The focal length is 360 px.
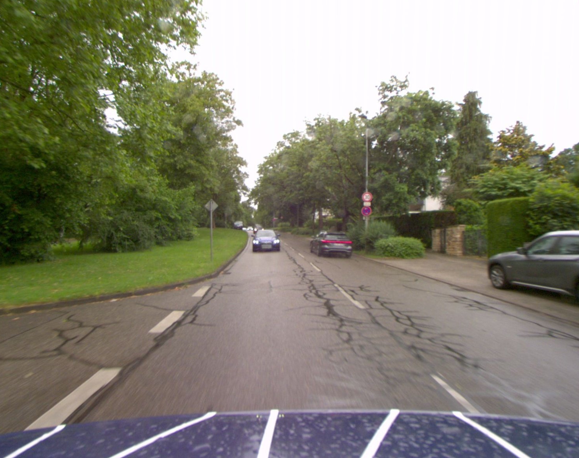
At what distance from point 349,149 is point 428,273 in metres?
11.2

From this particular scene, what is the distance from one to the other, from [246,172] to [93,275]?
4545cm

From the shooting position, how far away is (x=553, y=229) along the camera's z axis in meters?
13.1

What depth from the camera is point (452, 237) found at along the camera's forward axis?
19.6 meters

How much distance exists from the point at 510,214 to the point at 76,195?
60.7 ft

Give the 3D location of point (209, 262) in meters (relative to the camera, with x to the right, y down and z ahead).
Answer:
(-3.61, 1.47, 15.68)

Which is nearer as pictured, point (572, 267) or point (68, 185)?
point (572, 267)

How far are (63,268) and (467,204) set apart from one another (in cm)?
2241

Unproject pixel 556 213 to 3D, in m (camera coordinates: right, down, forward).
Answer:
(9.47, -0.56, 13.10)

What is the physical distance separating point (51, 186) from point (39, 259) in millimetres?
4643

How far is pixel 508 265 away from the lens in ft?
30.7

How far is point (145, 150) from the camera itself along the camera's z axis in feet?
43.0

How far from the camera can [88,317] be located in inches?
270

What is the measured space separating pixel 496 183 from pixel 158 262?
56.8 feet

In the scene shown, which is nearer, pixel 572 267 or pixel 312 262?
pixel 572 267

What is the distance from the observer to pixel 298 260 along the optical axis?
1772cm

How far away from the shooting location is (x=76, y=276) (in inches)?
439

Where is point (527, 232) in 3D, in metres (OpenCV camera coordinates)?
(8.94, 0.13, 13.87)

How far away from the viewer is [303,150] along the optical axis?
3448 cm

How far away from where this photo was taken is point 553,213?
1306 centimetres

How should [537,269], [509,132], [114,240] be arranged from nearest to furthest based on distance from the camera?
1. [537,269]
2. [114,240]
3. [509,132]

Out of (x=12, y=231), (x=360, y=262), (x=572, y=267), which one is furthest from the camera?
(x=360, y=262)

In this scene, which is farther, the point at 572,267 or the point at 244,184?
the point at 244,184
